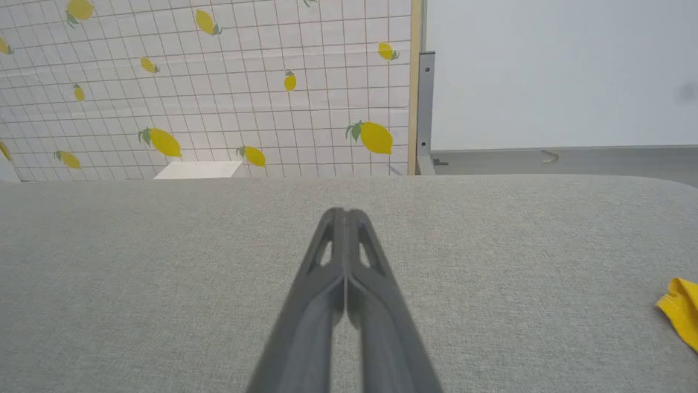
Q1. Quick sanity check: the point at <44, 269> more than 20 in out from the camera? Yes or no?
A1. no

Q2. Which is nearer in depth, the point at <661, 209> or the point at <59, 282>?
A2. the point at <59, 282>

Q3. Report the depth value at the point at <515, 67>.
A3. 40.2 in

